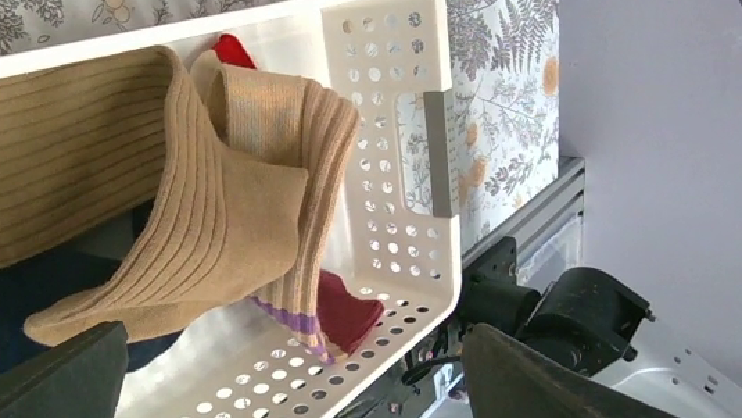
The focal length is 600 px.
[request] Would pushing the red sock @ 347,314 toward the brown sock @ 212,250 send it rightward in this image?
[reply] no
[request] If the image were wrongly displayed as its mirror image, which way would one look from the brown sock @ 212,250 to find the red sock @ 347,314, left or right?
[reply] left
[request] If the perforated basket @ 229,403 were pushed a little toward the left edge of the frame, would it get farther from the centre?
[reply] yes
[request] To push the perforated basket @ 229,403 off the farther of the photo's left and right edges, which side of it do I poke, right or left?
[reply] left
